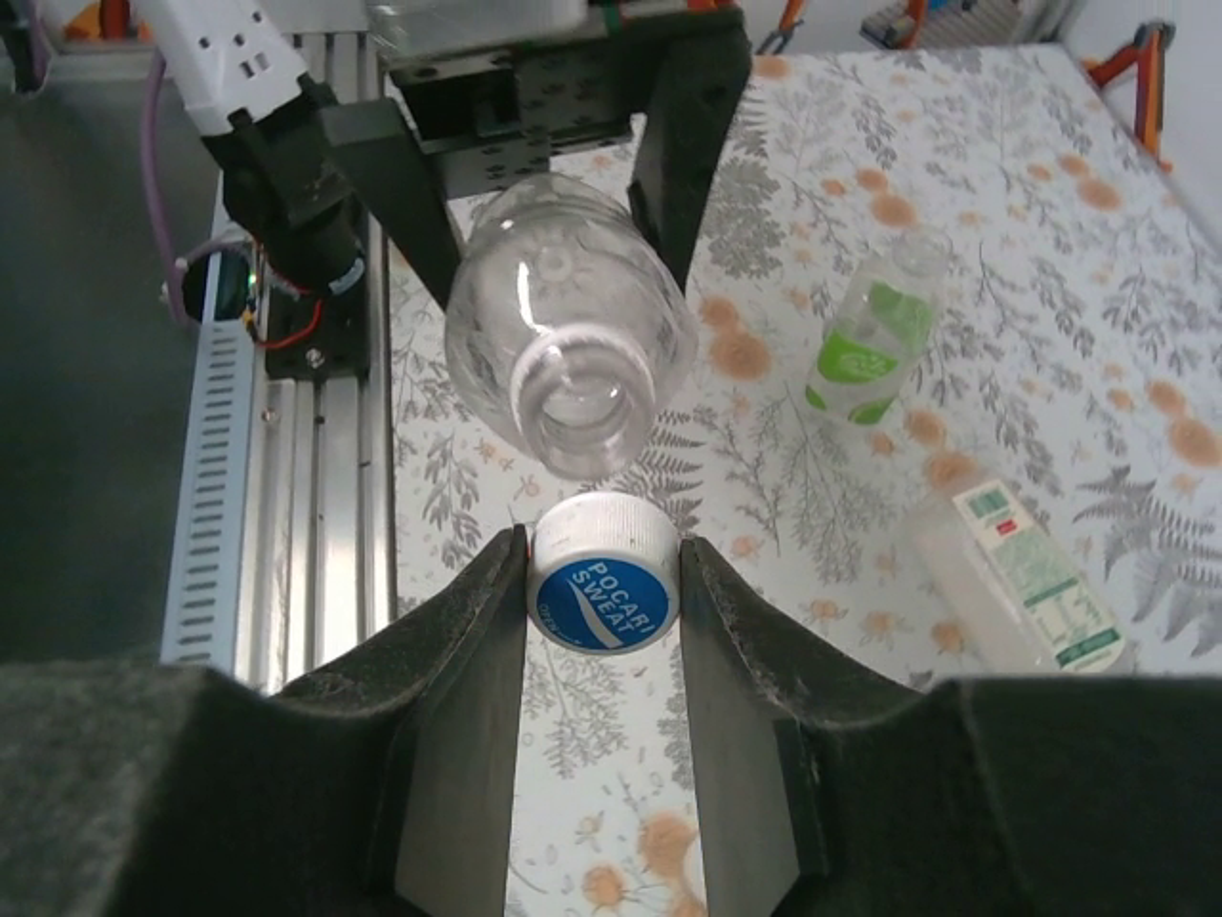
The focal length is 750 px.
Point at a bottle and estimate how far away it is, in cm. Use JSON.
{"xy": [562, 335], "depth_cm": 15.5}
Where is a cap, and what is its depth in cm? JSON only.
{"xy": [602, 600], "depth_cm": 13.7}
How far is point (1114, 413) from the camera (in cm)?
55.8
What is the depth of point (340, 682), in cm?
7.5
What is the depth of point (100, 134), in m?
0.639
